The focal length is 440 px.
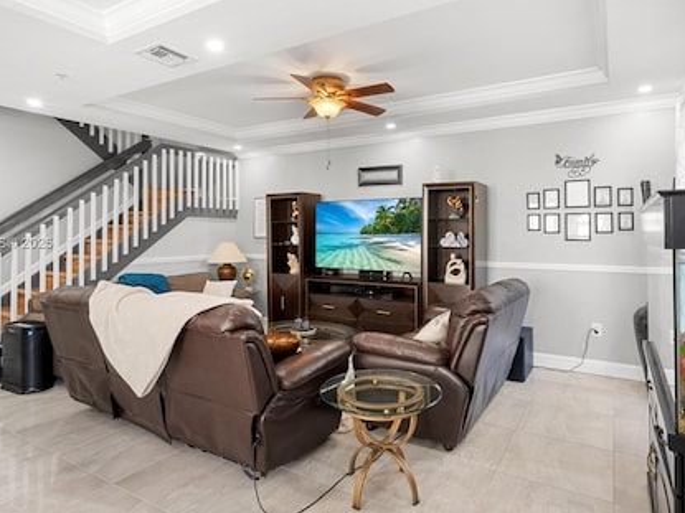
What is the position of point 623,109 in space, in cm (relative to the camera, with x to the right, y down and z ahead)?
(266, -139, 393)

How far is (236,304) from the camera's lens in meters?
2.35

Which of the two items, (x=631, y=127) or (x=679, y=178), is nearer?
(x=679, y=178)

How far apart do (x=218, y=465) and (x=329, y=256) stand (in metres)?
3.27

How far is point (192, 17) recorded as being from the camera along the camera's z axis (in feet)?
8.29

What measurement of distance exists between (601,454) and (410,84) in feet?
10.7

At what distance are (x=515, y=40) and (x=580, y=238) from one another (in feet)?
7.02

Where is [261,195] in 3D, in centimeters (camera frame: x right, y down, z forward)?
(-120, -94, 669)

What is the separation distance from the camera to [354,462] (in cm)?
249

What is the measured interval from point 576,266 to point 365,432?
305 cm

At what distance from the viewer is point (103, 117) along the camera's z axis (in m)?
4.90

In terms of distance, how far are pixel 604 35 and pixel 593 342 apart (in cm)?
283

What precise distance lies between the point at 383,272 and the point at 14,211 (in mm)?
4445

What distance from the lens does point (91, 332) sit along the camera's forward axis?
10.1 feet

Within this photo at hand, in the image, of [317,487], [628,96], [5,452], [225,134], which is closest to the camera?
[317,487]

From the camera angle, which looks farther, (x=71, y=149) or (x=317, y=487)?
(x=71, y=149)

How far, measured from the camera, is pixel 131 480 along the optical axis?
254 centimetres

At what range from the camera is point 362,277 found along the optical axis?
534 cm

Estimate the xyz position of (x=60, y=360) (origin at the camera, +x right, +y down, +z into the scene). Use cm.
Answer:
(-215, 79, 353)

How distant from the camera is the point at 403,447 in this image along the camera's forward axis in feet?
9.25

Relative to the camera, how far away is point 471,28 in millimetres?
2875

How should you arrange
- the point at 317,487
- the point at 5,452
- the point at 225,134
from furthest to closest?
the point at 225,134 > the point at 5,452 > the point at 317,487

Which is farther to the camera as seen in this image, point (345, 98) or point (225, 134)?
point (225, 134)
